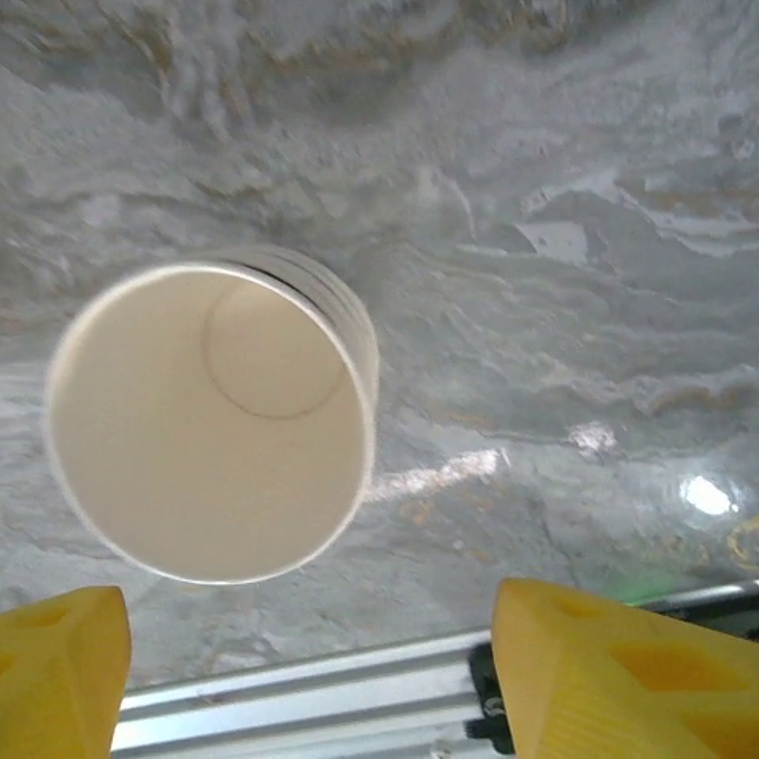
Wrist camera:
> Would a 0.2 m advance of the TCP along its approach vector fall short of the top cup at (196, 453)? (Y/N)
N
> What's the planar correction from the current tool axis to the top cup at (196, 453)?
You'd move 4.0 cm left and 4.7 cm down.
